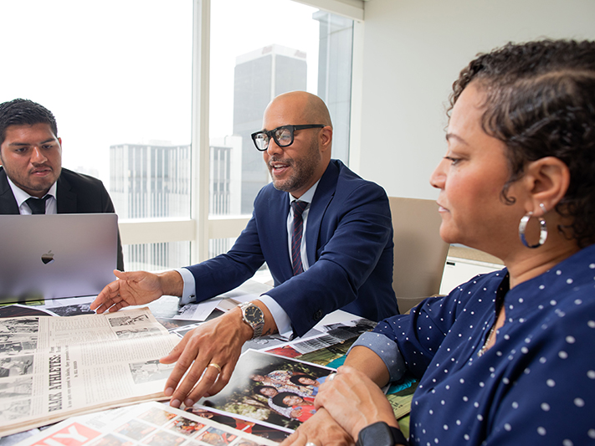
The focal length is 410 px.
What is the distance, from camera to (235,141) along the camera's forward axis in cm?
381

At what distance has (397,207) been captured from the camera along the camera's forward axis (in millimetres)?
1995

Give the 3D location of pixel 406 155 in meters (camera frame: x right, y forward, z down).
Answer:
(1.11, 4.24, -0.69)

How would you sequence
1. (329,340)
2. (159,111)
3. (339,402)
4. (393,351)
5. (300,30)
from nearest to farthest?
(339,402) < (393,351) < (329,340) < (159,111) < (300,30)

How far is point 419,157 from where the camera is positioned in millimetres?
4126

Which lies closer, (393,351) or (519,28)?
(393,351)

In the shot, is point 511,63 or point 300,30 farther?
point 300,30

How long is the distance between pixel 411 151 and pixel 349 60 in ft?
4.39

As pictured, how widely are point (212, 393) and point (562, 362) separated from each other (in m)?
0.60

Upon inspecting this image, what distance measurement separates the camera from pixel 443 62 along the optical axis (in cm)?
391

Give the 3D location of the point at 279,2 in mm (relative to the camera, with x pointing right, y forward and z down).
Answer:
(-169, 3925, -2106)

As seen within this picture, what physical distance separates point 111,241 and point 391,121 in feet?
11.7

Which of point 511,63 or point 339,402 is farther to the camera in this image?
point 339,402

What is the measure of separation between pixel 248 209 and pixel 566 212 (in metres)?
3.51

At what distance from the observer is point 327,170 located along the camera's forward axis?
179cm

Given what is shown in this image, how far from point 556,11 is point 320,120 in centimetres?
260

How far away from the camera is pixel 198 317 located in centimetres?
129

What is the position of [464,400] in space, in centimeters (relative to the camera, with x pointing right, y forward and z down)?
(24, 60, 25)

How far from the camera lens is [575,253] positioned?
1.86 ft

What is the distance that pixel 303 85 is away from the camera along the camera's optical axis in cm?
423

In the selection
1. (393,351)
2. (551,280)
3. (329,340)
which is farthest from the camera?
(329,340)

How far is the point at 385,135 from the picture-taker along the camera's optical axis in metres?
4.42

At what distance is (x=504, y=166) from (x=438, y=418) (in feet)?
1.28
